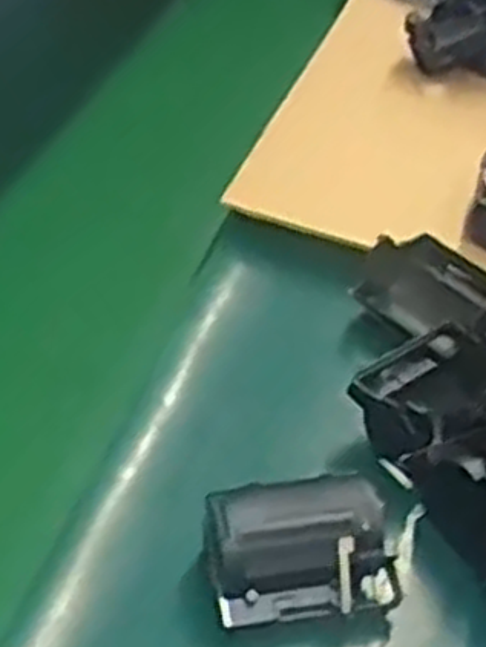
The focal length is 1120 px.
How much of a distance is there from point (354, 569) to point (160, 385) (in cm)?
13.7

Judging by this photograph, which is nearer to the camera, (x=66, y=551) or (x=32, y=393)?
(x=66, y=551)

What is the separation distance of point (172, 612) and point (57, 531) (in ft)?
0.203

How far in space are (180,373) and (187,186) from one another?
0.316m

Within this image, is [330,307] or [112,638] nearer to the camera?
[112,638]

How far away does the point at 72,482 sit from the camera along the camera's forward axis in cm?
46.8

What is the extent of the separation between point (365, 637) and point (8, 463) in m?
0.173

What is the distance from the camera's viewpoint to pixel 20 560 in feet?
1.449

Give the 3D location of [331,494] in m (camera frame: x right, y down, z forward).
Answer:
(0.033, 0.064, 0.416)

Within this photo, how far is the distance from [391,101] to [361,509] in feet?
1.372

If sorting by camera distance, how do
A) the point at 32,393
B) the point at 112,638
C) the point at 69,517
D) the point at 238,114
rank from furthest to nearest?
the point at 238,114, the point at 32,393, the point at 69,517, the point at 112,638

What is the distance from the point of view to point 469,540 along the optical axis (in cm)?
46.2

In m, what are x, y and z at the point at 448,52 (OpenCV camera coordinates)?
(0.136, -0.177, 0.765)

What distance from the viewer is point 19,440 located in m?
0.494

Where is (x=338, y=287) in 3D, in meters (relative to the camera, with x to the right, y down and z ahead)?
(0.047, -0.017, 0.559)

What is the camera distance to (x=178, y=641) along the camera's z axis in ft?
1.350

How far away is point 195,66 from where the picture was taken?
875 mm

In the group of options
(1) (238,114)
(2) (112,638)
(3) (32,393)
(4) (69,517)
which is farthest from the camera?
(1) (238,114)

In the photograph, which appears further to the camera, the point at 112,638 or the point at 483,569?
the point at 483,569

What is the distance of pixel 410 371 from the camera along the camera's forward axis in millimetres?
512

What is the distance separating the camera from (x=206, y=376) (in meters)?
0.514

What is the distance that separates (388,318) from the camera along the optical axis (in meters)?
0.559

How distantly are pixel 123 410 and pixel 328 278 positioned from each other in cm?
13.1
